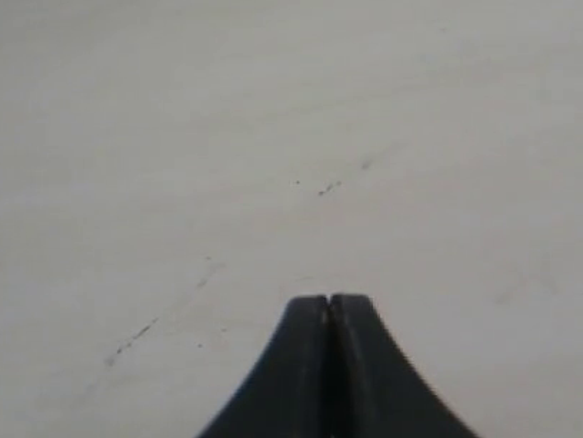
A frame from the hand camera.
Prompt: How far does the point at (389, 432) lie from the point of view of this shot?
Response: Approx. 7.7 cm

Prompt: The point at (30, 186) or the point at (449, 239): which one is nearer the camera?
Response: The point at (449, 239)

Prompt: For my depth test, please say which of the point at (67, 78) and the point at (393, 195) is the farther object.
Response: The point at (67, 78)

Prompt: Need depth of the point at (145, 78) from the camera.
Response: Approx. 48.4 cm

